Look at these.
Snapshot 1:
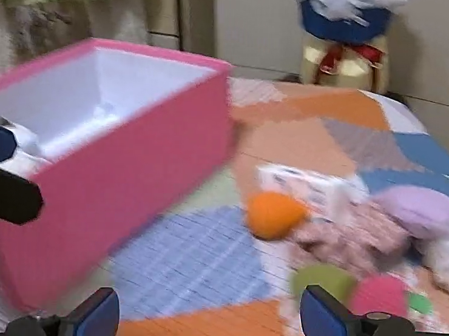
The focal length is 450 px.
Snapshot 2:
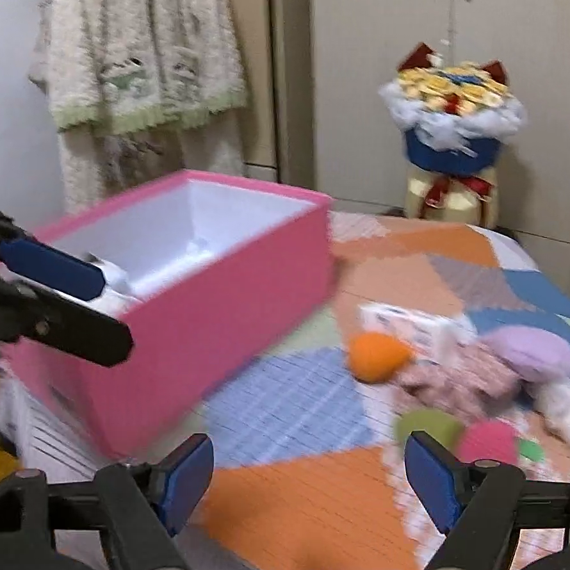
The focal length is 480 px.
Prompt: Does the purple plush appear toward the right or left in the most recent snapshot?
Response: right

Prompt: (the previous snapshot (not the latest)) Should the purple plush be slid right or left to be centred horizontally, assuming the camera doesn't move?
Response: left

